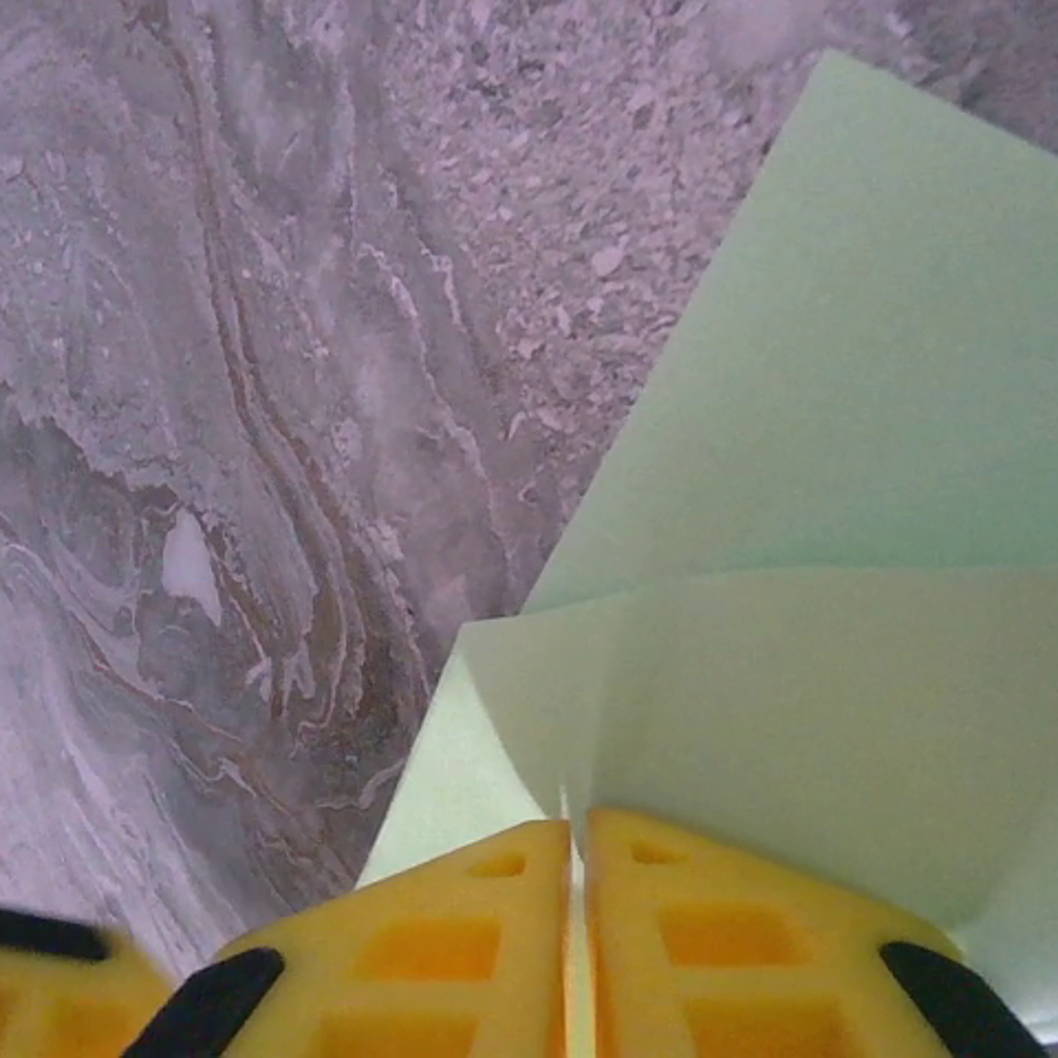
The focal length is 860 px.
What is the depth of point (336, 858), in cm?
13.2
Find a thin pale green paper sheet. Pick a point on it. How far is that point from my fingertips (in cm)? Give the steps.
Where the fingertips would meet: pixel (583, 855), depth ≈ 9.3 cm
Thin pale green paper sheet: pixel (951, 353), depth ≈ 6.3 cm
Forward = object depth - fingertip depth = 6.3 - 9.3 = -3.0 cm
Right of the fingertips ≈ 2.7 cm
Down from the fingertips ≈ -4.8 cm
Total distance = √(forward² + right² + down²) = √((-3.0)² + 2.7² + (-4.8)²) = 6.3 cm
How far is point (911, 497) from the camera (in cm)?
6.5
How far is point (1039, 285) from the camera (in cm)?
5.9
